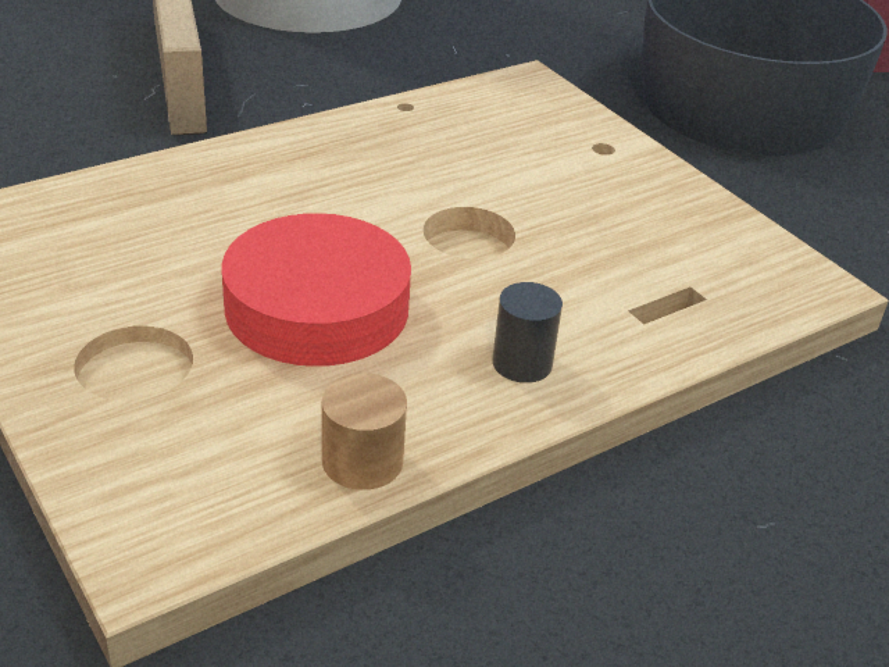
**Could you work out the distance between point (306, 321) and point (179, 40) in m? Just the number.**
0.127

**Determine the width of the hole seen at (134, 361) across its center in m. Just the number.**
0.025

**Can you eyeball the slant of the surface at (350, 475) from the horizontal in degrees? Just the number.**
90

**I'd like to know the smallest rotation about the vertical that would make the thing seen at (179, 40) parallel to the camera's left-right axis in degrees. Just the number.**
76

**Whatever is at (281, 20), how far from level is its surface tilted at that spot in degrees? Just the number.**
90

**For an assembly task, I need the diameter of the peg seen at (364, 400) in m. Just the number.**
0.016

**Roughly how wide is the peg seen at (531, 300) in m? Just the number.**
0.014

